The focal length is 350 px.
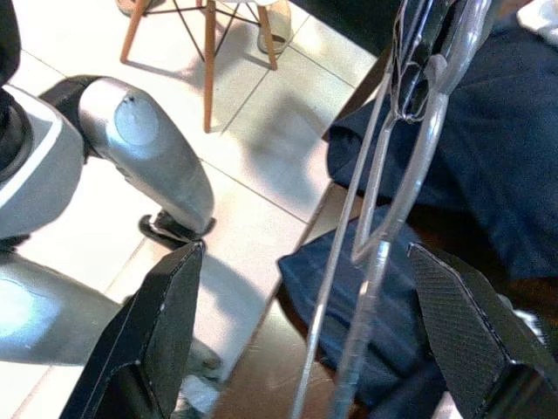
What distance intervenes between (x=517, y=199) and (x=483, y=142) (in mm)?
52

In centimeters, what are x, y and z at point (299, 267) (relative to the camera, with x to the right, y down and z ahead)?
(1.7, 4.7, 27.4)

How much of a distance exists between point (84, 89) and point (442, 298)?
407mm

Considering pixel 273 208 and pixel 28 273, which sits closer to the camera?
pixel 28 273

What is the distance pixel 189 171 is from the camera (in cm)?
51.0

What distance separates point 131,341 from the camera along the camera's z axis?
0.07 meters

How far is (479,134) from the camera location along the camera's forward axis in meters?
0.29

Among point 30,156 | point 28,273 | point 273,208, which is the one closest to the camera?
point 30,156

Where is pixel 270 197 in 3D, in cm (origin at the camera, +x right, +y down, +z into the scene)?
(-2.0, -2.9, 109.1)

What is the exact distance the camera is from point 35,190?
262 millimetres

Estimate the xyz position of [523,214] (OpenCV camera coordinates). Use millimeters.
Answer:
(191, 5, 272)

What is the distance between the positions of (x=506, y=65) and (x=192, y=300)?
0.33 meters

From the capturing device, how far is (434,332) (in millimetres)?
96

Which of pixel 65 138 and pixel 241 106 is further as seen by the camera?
pixel 241 106

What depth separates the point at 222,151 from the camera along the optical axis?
44.63 inches

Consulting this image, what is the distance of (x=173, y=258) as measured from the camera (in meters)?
0.10

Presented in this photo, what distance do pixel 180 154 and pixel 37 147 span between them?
0.702ft

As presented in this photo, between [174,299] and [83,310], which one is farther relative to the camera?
[83,310]

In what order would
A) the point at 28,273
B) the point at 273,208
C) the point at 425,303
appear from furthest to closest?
the point at 273,208
the point at 28,273
the point at 425,303

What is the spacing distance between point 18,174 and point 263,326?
20.9cm

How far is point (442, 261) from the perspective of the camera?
0.305 feet

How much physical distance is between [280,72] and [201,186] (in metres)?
0.84

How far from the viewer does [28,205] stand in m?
0.26
